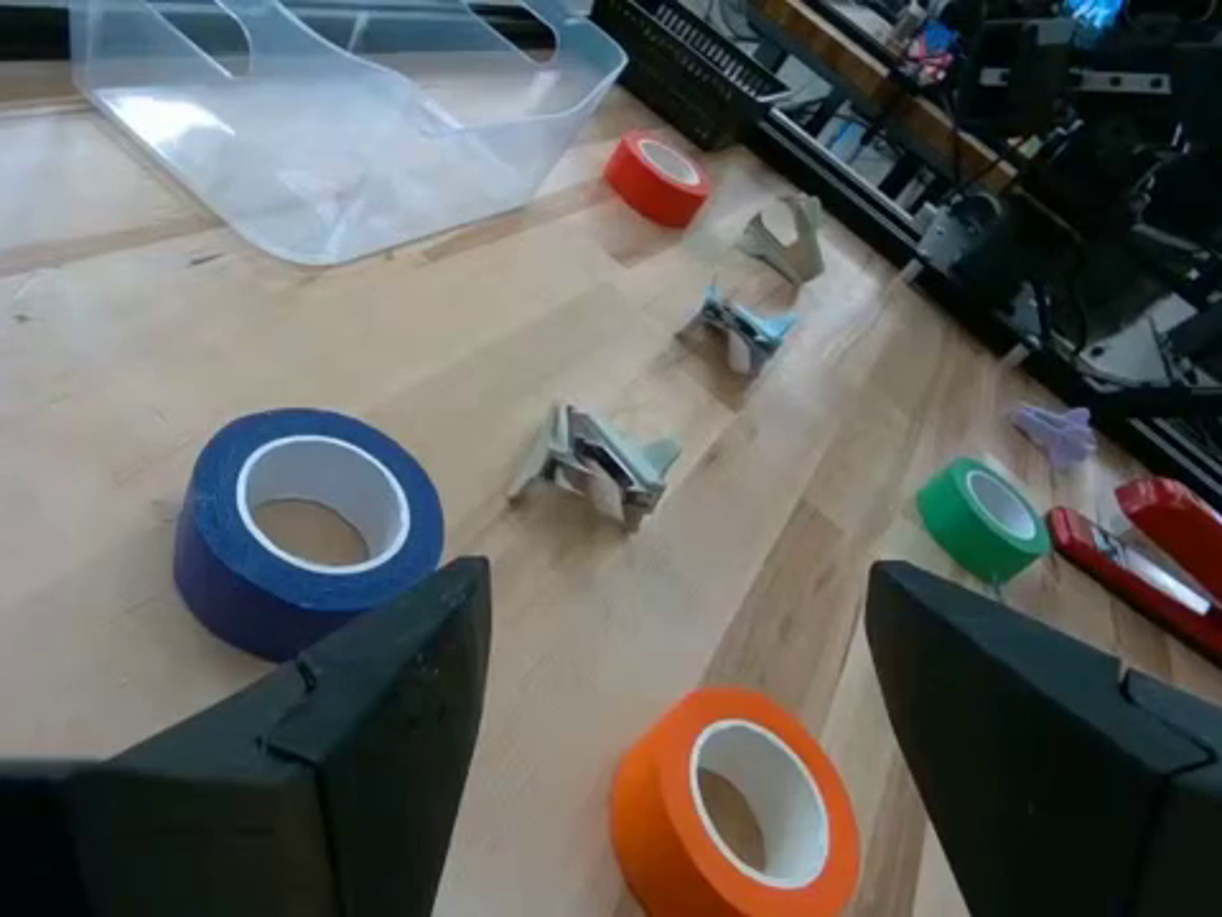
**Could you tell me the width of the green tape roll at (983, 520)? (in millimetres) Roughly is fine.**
approximately 59 millimetres

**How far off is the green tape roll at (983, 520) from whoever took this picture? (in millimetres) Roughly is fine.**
approximately 391 millimetres

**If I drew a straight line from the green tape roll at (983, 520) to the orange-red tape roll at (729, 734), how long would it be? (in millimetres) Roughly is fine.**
approximately 224 millimetres

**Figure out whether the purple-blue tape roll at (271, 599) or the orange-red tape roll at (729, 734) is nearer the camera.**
the purple-blue tape roll

